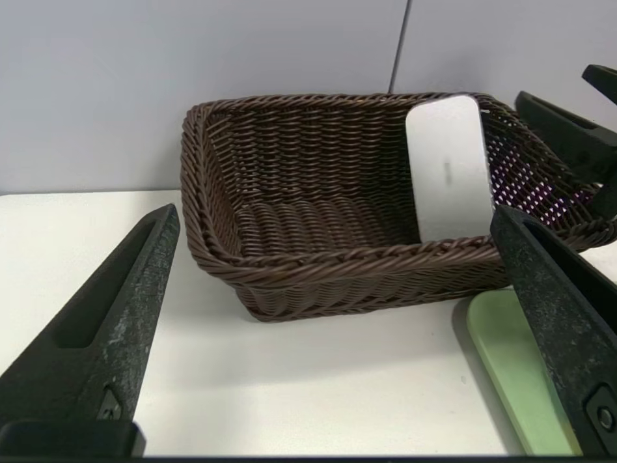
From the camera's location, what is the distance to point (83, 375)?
0.214ft

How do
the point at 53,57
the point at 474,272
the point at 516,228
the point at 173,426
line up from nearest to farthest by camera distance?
1. the point at 516,228
2. the point at 173,426
3. the point at 474,272
4. the point at 53,57

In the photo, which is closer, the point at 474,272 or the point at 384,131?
the point at 474,272

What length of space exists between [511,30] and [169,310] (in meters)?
0.382

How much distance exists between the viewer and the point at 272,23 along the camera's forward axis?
34.3 centimetres

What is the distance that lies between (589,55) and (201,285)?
0.419 metres

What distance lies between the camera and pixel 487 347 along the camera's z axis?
0.319 meters

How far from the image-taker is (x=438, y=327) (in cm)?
33.7

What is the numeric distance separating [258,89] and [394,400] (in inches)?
11.08

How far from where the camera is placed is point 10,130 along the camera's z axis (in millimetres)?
374

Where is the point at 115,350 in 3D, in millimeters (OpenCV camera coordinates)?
(-35, 22, 75)

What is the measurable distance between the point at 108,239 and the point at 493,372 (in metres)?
0.341

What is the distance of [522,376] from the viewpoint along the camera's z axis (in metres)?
0.306

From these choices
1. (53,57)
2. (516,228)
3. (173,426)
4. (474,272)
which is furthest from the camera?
(53,57)

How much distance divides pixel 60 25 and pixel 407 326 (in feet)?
1.194

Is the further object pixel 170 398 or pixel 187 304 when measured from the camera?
pixel 187 304

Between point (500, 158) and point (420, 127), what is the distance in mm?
88

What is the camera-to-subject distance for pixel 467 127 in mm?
365

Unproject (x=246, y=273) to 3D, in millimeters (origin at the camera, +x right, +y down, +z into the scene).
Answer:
(-37, 25, 254)

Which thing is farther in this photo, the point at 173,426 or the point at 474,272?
the point at 474,272

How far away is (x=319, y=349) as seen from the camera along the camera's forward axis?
31.6cm

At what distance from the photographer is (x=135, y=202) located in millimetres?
425

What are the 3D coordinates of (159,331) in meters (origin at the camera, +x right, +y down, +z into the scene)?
(-0.114, 0.076, 0.318)
